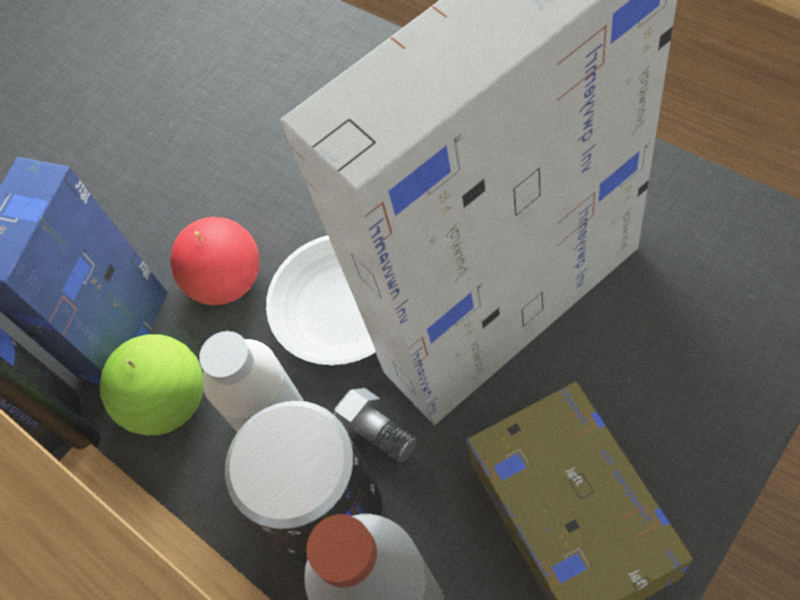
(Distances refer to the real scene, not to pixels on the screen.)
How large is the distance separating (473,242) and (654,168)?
0.897 feet

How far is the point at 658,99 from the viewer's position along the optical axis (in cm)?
51.8

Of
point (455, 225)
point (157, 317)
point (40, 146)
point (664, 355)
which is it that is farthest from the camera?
point (40, 146)

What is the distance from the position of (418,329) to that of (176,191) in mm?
332

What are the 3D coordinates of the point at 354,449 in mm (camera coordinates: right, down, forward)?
(-26, 86, 525)

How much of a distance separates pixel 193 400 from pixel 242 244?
0.387ft

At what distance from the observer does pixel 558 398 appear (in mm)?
560

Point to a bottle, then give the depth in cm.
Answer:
(243, 378), 55.8 cm

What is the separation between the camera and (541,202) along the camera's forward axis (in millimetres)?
505

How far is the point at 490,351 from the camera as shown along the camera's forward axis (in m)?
0.604

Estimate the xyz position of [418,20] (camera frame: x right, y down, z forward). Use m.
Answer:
(0.008, -0.127, 0.417)

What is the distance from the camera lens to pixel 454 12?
416mm

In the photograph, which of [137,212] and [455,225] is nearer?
[455,225]

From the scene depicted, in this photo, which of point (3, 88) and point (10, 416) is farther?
point (3, 88)

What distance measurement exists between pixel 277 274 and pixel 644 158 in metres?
0.274

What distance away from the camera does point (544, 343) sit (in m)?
0.642

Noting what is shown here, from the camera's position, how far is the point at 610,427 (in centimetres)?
60.7

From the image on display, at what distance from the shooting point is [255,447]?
519 millimetres
